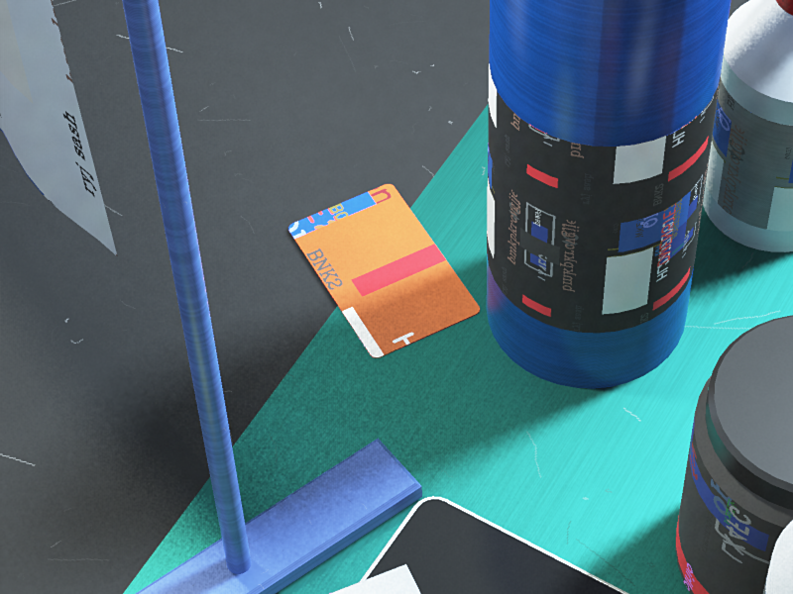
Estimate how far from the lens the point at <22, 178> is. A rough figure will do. Somewhere near 0.96 m.
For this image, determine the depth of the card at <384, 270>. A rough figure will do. The card at <384, 270> sits about 0.92 m away.
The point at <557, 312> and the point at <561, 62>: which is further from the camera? I think the point at <557, 312>.
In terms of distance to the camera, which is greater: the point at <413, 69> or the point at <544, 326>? The farther one is the point at <413, 69>.
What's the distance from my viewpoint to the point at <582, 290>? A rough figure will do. About 0.82 m from the camera.
